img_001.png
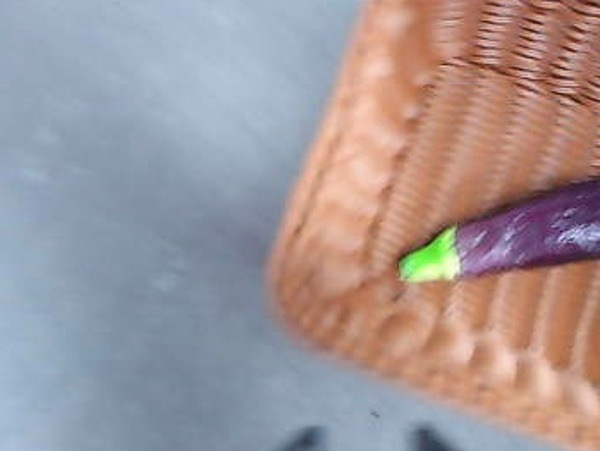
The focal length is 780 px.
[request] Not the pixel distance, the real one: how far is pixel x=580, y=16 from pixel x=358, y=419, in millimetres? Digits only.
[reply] 254
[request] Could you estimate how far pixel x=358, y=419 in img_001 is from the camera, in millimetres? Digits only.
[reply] 462
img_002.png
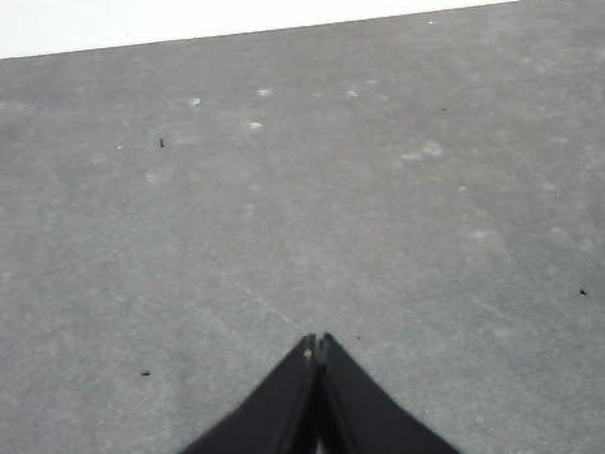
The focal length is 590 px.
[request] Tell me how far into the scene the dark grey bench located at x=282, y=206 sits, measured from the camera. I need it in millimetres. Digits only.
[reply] 387
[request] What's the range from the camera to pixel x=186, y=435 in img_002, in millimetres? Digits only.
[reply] 245
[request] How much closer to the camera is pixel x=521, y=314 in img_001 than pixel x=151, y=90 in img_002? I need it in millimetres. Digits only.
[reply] 164
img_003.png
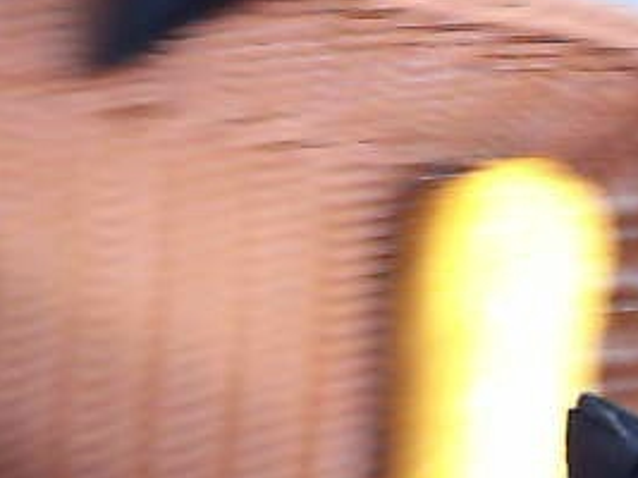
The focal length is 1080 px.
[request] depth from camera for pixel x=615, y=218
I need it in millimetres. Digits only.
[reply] 331
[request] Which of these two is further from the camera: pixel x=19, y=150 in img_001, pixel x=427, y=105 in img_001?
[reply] pixel x=19, y=150 in img_001
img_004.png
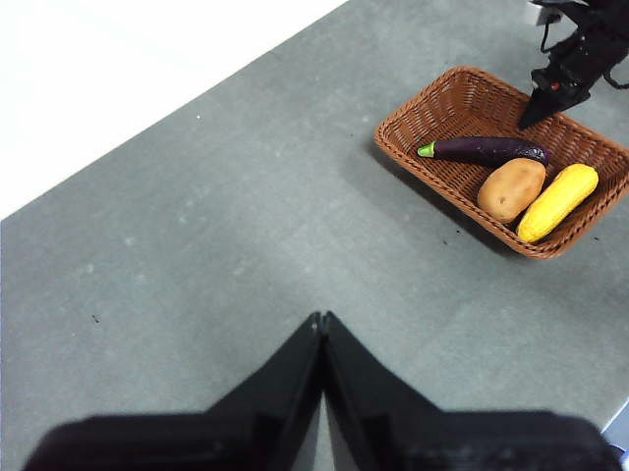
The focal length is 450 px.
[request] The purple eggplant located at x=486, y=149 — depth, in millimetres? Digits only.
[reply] 593
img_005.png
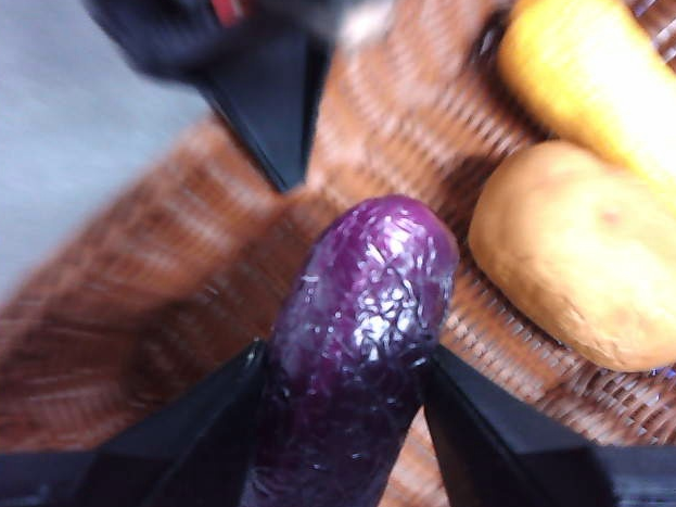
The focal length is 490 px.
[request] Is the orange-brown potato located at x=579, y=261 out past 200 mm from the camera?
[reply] nope
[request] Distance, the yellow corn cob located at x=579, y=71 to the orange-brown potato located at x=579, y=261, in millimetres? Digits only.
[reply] 77
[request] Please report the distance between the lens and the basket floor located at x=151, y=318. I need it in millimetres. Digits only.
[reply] 199
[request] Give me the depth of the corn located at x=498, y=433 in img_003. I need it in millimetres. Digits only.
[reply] 300
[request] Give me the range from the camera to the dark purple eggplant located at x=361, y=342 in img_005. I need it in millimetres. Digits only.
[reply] 102
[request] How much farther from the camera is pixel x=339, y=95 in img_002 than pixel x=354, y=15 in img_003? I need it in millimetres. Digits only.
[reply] 247
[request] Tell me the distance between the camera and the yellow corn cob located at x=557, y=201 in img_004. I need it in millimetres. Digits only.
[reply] 523
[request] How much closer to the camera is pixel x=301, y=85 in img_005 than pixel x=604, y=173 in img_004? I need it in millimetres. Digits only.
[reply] 367
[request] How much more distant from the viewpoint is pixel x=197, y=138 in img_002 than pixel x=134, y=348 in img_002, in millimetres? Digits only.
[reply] 192
